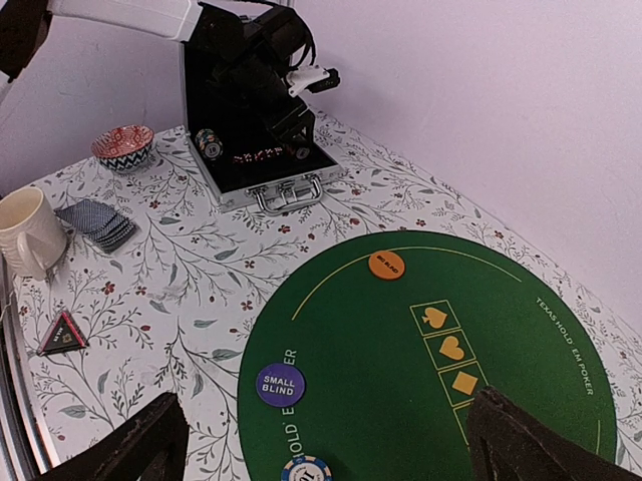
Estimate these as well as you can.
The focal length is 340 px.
Operator: If the arm slides the orange BIG BLIND button at (386, 265) to the left in the image, does that move it away from or toward the black triangular marker at (63, 336)?
Robot: toward
Operator: A puck slides from the black triangular marker at (63, 336) horizontally toward the left border of the image. Will it go over the image's central vertical line?
Robot: no
Operator: If the picture were mirrored horizontally, on which side of the orange BIG BLIND button at (386, 265) would the purple button at (279, 381) show up, right or left?
Robot: right
Operator: If the picture were mirrored top-to-bottom, would the blue-white poker chip at (304, 468) then sit nearer the bottom edge than the black triangular marker at (63, 336)?
Robot: no
Operator: Lowering the maximum range of a depth filter until one of the orange BIG BLIND button at (386, 265) or the blue-white poker chip at (304, 468) is dropped, which goes first?
Robot: the orange BIG BLIND button
Operator: Sorting the blue-white poker chip at (304, 468) and the black triangular marker at (63, 336) by pixel row counted from the top, largest first, which ends up first in the list: the black triangular marker at (63, 336) or the blue-white poker chip at (304, 468)?
Robot: the blue-white poker chip
